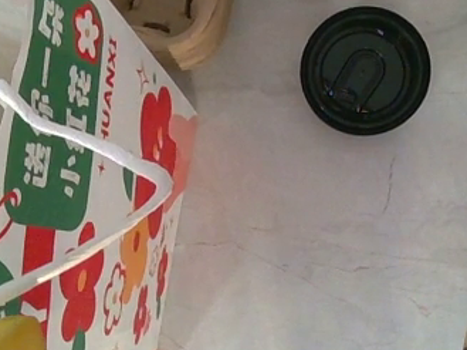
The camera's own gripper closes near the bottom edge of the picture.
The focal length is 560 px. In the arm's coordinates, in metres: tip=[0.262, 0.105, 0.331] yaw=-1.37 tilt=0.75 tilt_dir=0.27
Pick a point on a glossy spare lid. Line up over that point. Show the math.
Glossy spare lid: pixel (365, 70)
Where the gripper would land: (281, 311)
Error right in the picture ≈ 0.066 m
Error up in the picture ≈ 0.167 m
Picture right, in the arm's axes = (cos(yaw), sin(yaw)) = (cos(-1.37), sin(-1.37)) = (0.199, -0.980)
Picture up, in the arm's axes = (-sin(yaw), cos(yaw)) = (0.980, 0.199)
Move = error right · picture right + error up · picture up = 0.066 · (0.199, -0.980) + 0.167 · (0.980, 0.199) = (0.177, -0.031) m
New position = tip + move = (0.262, 0.105) + (0.177, -0.031) = (0.439, 0.074) m
Length of the move = √(0.177² + (-0.031)²) = 0.180 m
Lined up already (within 0.02 m)? 0.180 ≥ 0.02, so no
